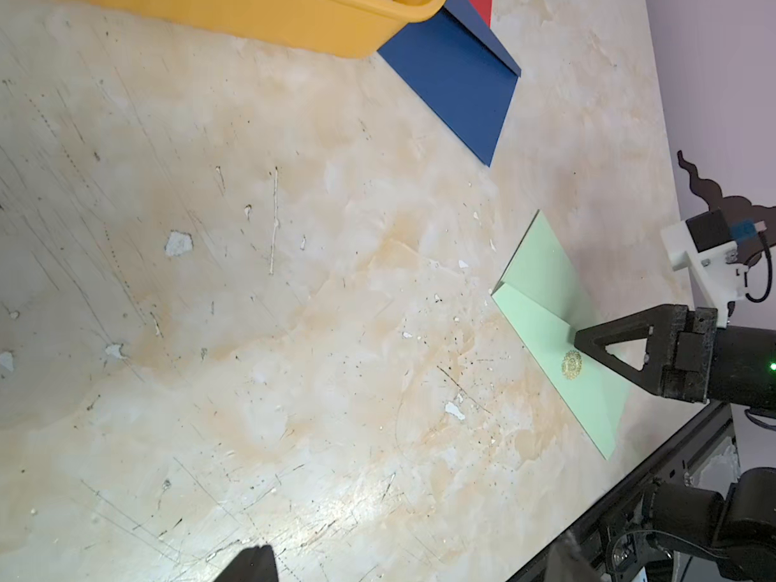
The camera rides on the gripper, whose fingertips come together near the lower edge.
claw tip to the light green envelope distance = 0.338 m
